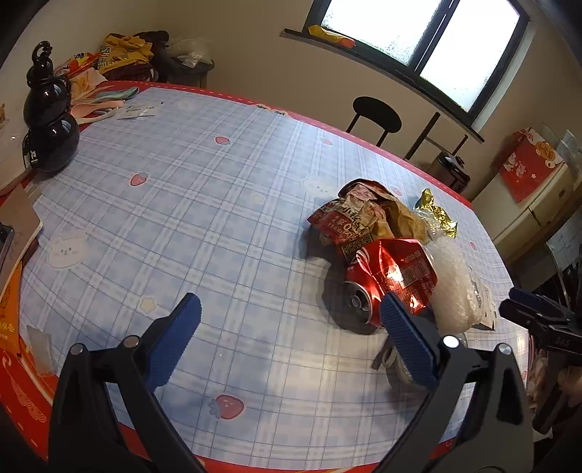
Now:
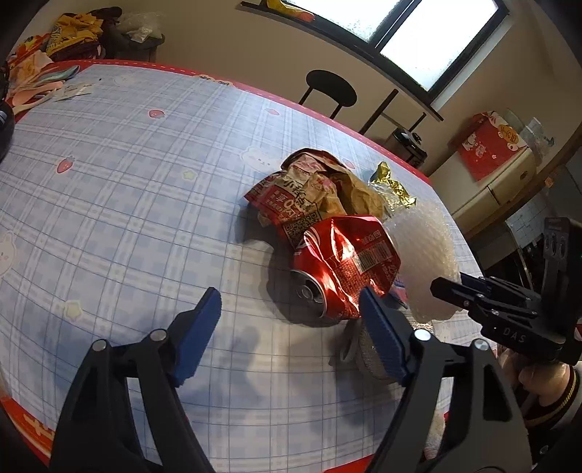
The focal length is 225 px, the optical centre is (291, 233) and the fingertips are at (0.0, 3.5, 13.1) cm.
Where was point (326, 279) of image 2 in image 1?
[373, 290]
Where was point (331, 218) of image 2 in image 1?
[380, 240]
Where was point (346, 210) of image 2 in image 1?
[394, 234]
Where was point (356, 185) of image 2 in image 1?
[402, 211]
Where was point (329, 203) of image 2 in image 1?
[379, 227]
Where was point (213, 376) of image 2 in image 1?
[273, 368]
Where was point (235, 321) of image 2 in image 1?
[296, 323]
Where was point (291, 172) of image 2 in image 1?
[348, 200]
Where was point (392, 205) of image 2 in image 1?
[433, 229]
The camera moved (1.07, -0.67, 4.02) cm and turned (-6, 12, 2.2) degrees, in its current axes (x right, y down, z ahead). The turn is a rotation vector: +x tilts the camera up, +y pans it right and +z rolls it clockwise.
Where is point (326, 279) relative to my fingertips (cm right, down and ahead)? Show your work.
Same point in image 1: (373, 290)
Lens distortion: too large to triangulate
Depth by eye ~ 17.5 cm
Right of the camera = (x - centre x) * depth / focal length = (326 - 291) * 17.5 / 225 = 2.7 cm
Down from the camera = (y - centre y) * depth / focal length = (279 - 233) * 17.5 / 225 = 3.6 cm
Offset = (right, down, depth) - fingertips = (2.7, 3.6, 17.5) - (0.0, 3.5, 13.1) = (2.7, 0.1, 4.4) cm
Between the fingers? no
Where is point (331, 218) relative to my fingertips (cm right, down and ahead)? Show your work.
Same point in image 1: (380, 240)
Lens distortion: small
With the camera's turn undone = (380, 240) rotated by (6, -12, -2.2) degrees = (329, 214)
Disparity in y = 214 - 218 = -4 px, too small to triangulate
Depth by eye ~ 20.7 cm
Right of the camera = (x - centre x) * depth / focal length = (331 - 291) * 20.7 / 225 = 3.7 cm
Down from the camera = (y - centre y) * depth / focal length = (218 - 233) * 20.7 / 225 = -1.4 cm
Offset = (right, down, depth) - fingertips = (3.7, -1.4, 20.7) - (0.0, 3.5, 13.1) = (3.7, -4.9, 7.6) cm
Between the fingers? no
